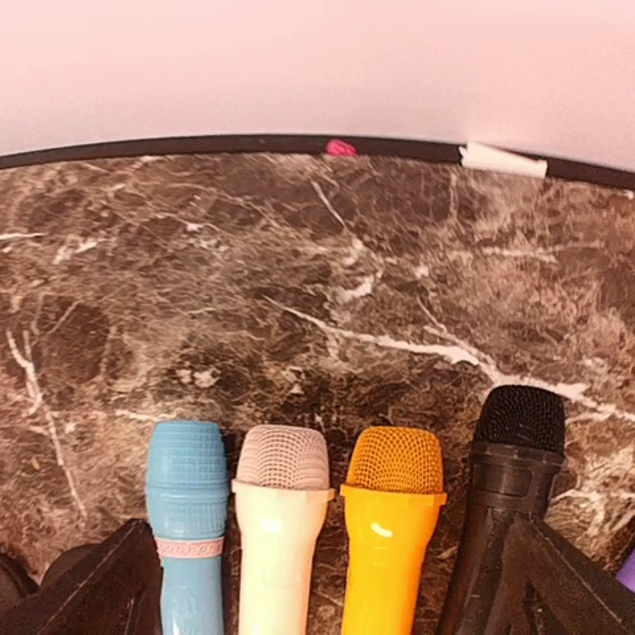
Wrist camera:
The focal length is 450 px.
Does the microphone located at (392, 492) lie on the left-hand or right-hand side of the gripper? It's right for the microphone located at (392, 492).
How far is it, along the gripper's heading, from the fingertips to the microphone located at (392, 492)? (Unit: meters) 0.07 m more.
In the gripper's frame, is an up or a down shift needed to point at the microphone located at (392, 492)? Go down.
